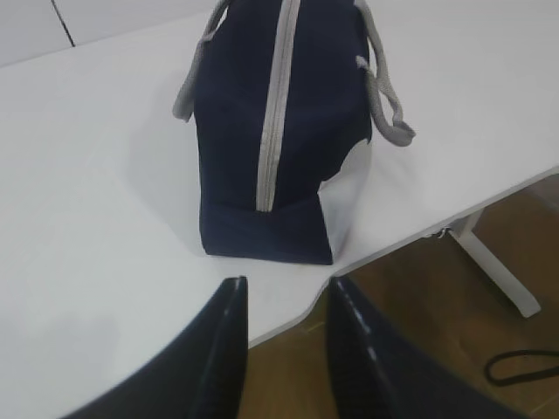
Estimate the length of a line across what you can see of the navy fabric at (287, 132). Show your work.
Real span ≈ 15.2 cm
Edges: (197, 132), (370, 132)
Span in pixels = 370 - 197 = 173 px
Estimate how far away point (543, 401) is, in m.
1.107
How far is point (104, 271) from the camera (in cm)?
45.9
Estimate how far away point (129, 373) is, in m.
0.393
